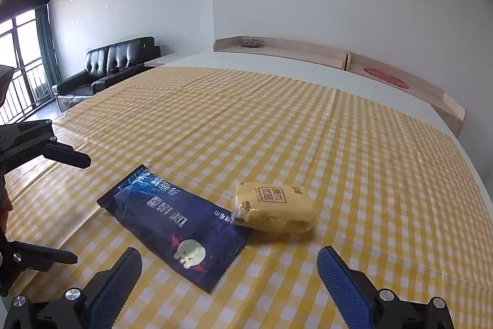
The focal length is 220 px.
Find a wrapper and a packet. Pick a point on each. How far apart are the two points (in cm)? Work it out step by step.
Wrapper: pixel (176, 224), depth ≈ 20.0 cm
Packet: pixel (273, 207), depth ≈ 18.3 cm
Gap in the image plane ≈ 9.0 cm
Depth gap = 20.0 - 18.3 = 1.7 cm
Total distance = √(gap in the image plane² + depth gap²) = √(9.0² + 1.7²) = 9.2 cm
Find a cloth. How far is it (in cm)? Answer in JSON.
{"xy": [368, 173], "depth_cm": 26.9}
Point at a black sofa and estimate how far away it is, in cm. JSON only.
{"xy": [108, 66], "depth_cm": 223.6}
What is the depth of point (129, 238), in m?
0.20
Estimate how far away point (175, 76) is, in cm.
64.6
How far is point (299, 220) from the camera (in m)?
0.18
